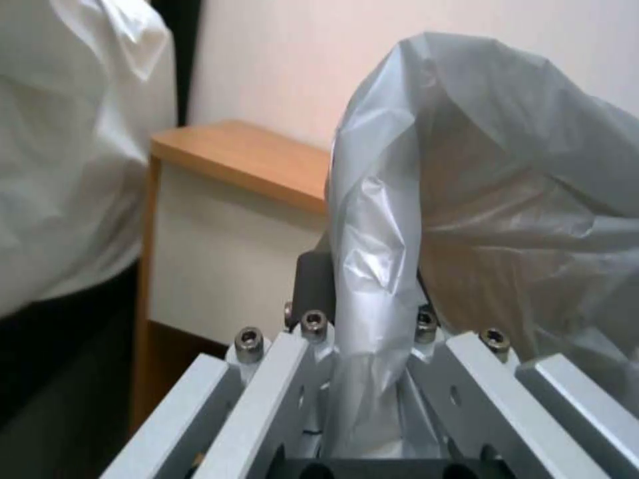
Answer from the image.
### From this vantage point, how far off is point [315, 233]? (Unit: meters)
Approximately 0.341 meters.

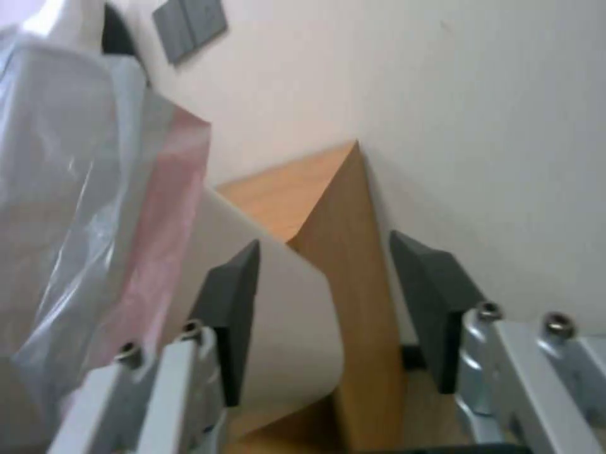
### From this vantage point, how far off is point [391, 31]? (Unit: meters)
Approximately 0.528 meters.

